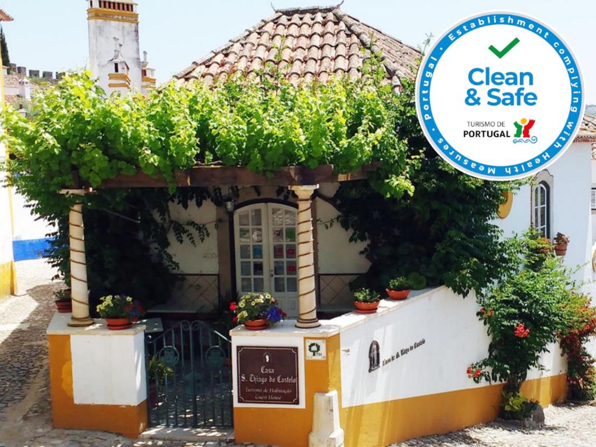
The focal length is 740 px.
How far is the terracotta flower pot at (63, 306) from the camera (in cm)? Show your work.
Edges: (54, 303), (71, 303)
True size ≈ 21.1 cm
Size in the image = 71 − 54 = 17 px
Depth = focal length × true size ÷ size in the image = 740 × 21.1 ÷ 17 = 918.5 cm
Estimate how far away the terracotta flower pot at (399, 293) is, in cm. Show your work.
Edges: (386, 291), (409, 292)
True size ≈ 30.5 cm
Size in the image = √((409 − 386)² + (292 − 291)²) = 23 px
Depth = focal length × true size ÷ size in the image = 740 × 30.5 ÷ 23 = 981.3 cm
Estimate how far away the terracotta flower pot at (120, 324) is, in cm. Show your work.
Edges: (106, 324), (132, 323)
True size ≈ 29.6 cm
Size in the image = √((132 − 106)² + (324 − 323)²) = 26 px
Depth = focal length × true size ÷ size in the image = 740 × 29.6 ÷ 26 = 842.5 cm
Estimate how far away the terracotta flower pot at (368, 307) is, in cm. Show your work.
Edges: (353, 303), (379, 303)
True size ≈ 30.3 cm
Size in the image = 379 − 353 = 26 px
Depth = focal length × true size ÷ size in the image = 740 × 30.3 ÷ 26 = 862.4 cm
